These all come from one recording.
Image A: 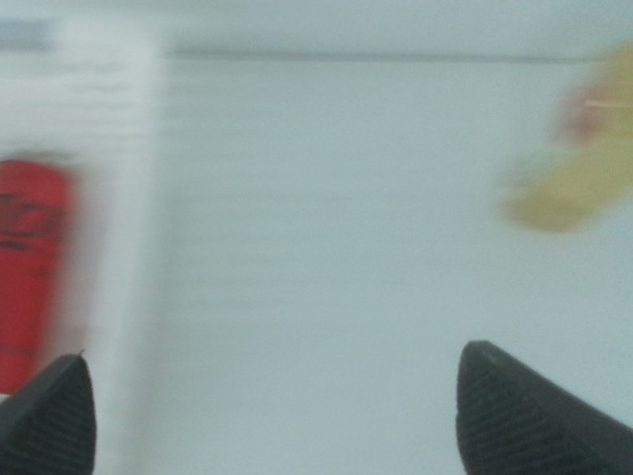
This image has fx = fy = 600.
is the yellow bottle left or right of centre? Right
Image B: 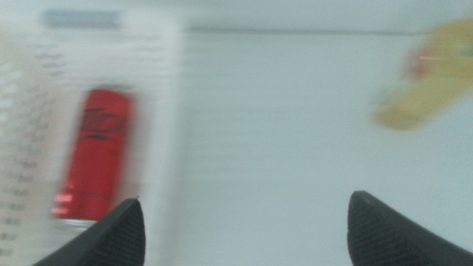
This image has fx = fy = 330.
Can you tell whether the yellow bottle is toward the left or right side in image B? Right
